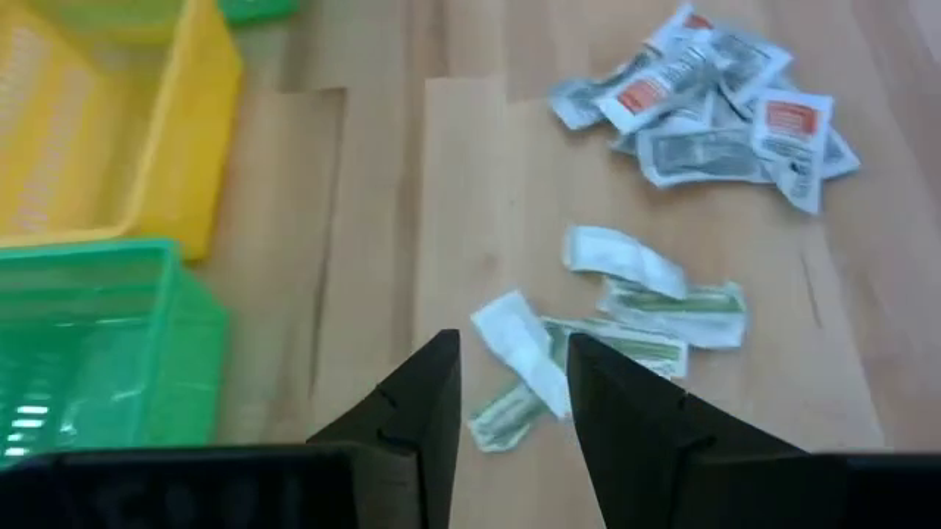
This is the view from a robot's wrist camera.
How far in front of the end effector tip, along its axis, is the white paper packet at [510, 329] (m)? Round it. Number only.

0.08

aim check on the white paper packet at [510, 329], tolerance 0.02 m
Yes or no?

No

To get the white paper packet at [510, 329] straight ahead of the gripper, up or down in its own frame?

down

